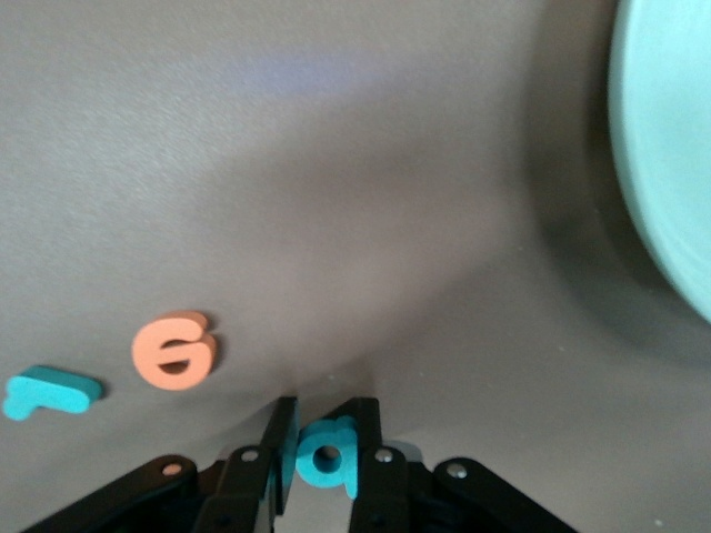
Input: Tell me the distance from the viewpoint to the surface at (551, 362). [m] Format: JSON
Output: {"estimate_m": 0.161}
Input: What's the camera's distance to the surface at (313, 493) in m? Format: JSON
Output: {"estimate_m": 0.168}
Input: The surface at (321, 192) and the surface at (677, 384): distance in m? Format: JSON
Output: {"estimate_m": 0.156}
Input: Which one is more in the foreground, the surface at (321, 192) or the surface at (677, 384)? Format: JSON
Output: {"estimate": "surface at (321, 192)"}
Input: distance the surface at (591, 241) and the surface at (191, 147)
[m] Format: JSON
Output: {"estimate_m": 0.138}
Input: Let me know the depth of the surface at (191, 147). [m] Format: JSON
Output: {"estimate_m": 0.134}
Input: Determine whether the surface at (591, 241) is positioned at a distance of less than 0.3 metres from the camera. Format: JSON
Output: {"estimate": true}
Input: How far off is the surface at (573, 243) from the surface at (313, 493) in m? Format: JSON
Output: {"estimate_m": 0.135}
